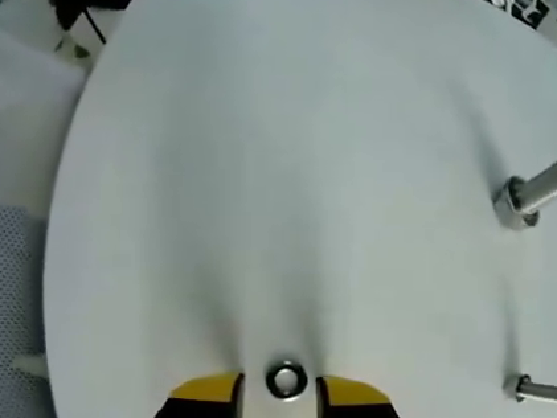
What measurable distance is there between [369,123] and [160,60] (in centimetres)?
16.7

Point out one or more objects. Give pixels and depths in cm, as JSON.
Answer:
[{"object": "small steel washer", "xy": [285, 381], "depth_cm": 11.0}]

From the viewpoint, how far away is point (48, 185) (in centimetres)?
15.3

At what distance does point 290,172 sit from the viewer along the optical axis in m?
0.150

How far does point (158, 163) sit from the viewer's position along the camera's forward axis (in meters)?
0.153

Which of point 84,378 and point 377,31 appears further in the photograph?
point 377,31

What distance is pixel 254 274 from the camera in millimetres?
129

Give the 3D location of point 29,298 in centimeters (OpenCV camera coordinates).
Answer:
(-16.1, 4.9, 12.2)

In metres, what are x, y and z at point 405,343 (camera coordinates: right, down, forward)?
(0.064, 0.063, 0.117)

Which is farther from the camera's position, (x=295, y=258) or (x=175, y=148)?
(x=175, y=148)

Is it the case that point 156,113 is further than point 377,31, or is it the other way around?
point 377,31

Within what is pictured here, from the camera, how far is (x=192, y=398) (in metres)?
0.070

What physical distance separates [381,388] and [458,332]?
0.053m

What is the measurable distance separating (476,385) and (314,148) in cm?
16.6

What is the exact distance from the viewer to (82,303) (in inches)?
4.77

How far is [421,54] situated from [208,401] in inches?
11.18

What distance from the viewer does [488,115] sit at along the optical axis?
0.591 ft

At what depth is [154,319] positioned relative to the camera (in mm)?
120
